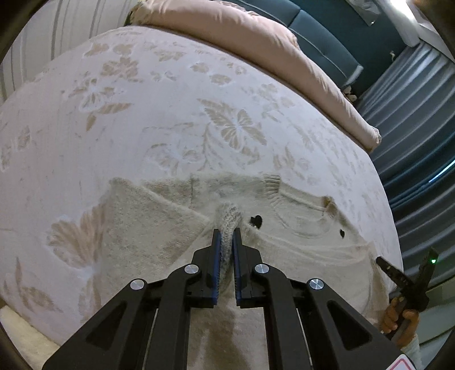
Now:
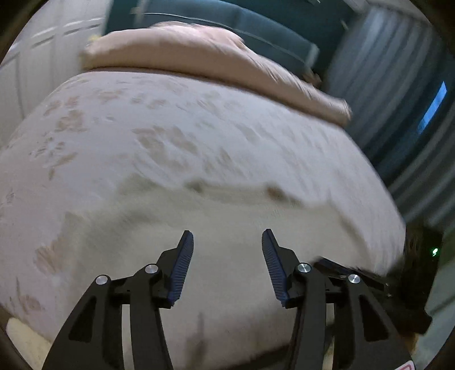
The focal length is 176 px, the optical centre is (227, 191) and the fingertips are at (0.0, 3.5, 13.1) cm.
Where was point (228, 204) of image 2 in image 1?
[292, 206]
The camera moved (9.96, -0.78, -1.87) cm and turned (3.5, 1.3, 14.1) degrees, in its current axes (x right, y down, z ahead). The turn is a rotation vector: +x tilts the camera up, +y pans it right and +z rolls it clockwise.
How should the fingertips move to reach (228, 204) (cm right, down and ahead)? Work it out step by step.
Same point in image 1: (292, 206)
Lens distortion: small
Corrected for the turn = (292, 206) rotated by (-3.5, -1.3, -14.1) degrees = (291, 201)
Shift in x = 291 - 228 = 63 px
Pixels from centre = 291 - 227 = 64 px
Depth = (focal length * move right - pixels from centre * move ahead) / shift = (176 * 9.96 - 64 * (-1.87)) / 63 = (1752.96 - (-119.68)) / 63 = 1872.64 / 63 = 29.7 cm
Right of the camera = (x - centre x) * depth / focal length = (228 - 227) * 29.7 / 176 = 0.2 cm
Down from the camera = (y - centre y) * depth / focal length = (204 - 191) * 29.7 / 176 = 2.2 cm
From the fingertips = (right, down, depth) - fingertips = (0.2, 2.2, 29.7) - (0.0, 3.5, 13.1) = (0.2, -1.3, 16.6) cm
Between the fingers? no
